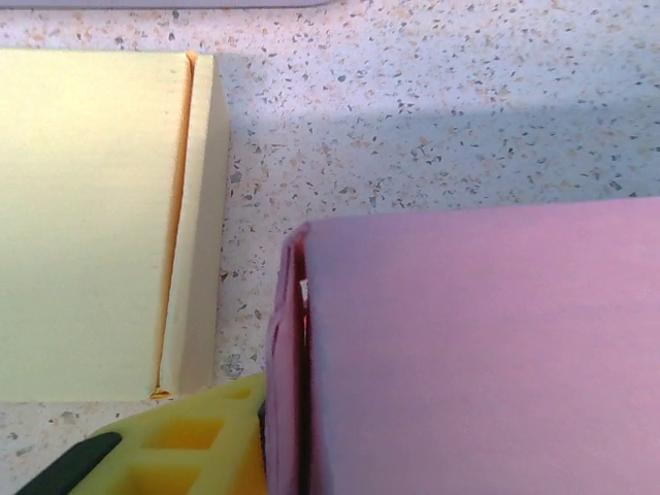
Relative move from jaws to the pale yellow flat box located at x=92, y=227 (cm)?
6.6 centimeters to the left, 2.9 centimeters up, 2.9 centimeters forward
